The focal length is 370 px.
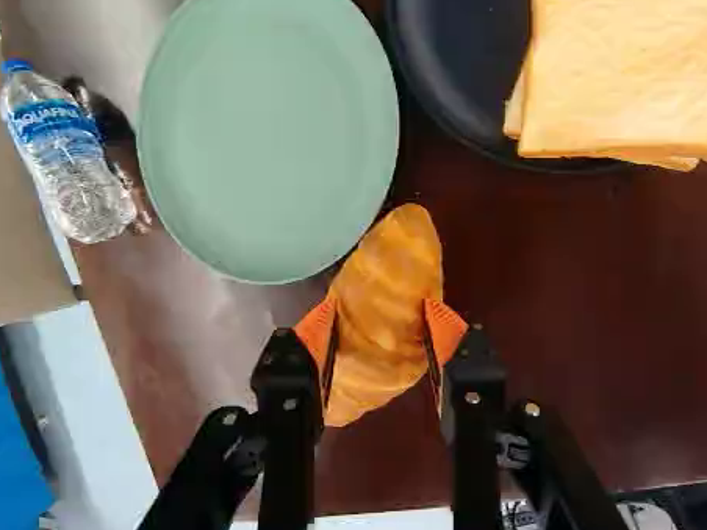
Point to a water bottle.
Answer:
(68, 152)

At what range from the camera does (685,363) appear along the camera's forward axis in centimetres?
23.6

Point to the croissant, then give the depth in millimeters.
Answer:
(388, 293), 181 millimeters

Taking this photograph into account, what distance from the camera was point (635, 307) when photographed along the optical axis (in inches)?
9.55

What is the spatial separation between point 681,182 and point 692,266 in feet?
0.183

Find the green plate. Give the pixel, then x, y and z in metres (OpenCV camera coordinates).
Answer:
[268,125], at (-0.073, -0.121, 0.325)

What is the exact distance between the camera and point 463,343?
0.482ft

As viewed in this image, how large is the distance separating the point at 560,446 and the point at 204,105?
366mm

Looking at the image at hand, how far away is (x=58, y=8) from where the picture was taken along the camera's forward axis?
402 millimetres

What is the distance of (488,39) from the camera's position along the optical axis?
0.809 ft

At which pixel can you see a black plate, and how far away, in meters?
(473, 96), 0.253 meters

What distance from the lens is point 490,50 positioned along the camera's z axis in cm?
24.7

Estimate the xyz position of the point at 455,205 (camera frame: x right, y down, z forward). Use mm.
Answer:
(78, -46, 279)

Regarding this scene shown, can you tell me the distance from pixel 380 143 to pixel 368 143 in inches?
0.45

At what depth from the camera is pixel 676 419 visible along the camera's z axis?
0.801 ft

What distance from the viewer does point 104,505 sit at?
1.834 meters

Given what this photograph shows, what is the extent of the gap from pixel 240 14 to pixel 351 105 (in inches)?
4.99

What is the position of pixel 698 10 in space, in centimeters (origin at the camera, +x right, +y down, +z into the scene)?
(17.7, -13.1, 16.9)

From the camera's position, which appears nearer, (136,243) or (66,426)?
(136,243)

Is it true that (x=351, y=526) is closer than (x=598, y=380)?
No

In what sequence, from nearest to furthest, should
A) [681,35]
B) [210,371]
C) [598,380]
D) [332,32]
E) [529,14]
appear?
[681,35]
[529,14]
[598,380]
[332,32]
[210,371]
